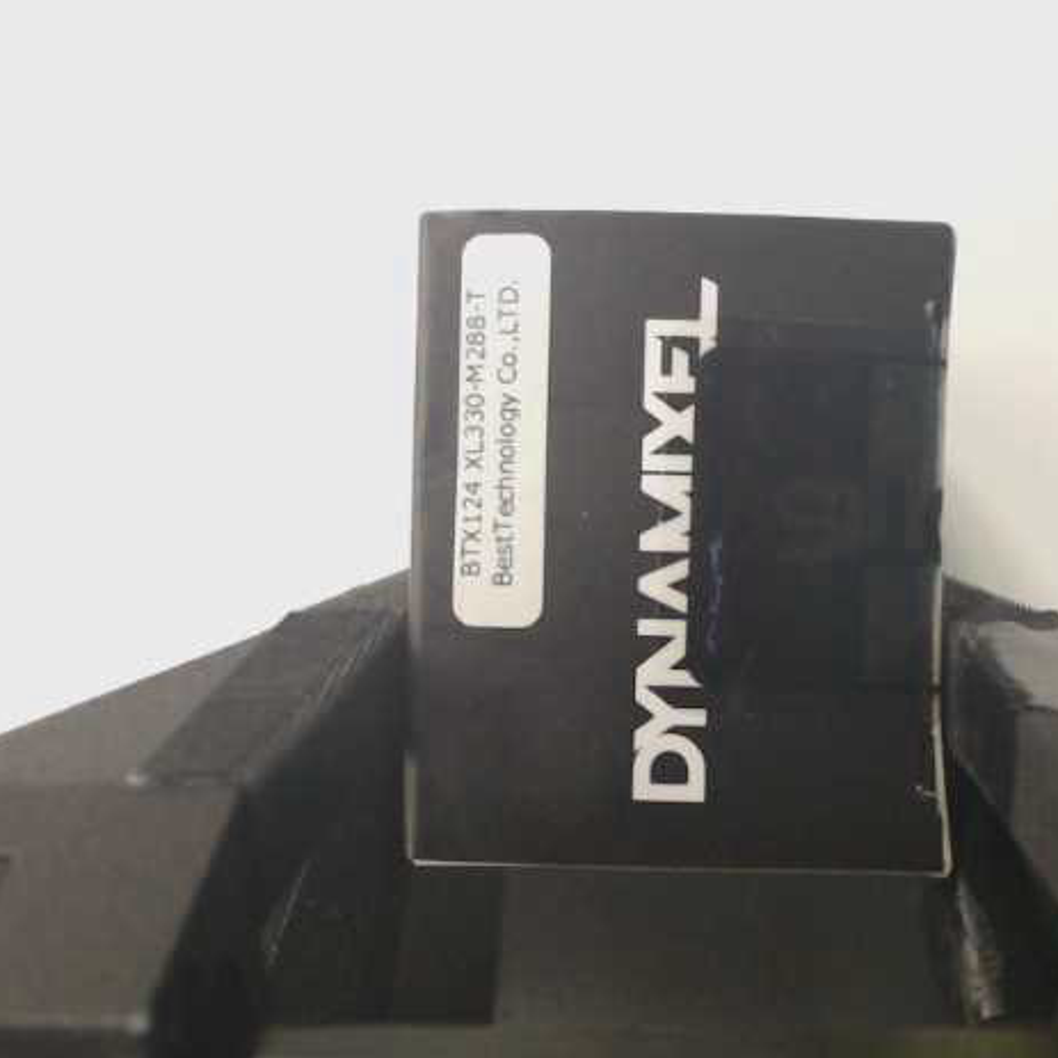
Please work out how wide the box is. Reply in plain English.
To fit around the box, the fingers should spread 4.9 cm.
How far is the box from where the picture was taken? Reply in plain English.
The depth of the box is 13.8 cm.
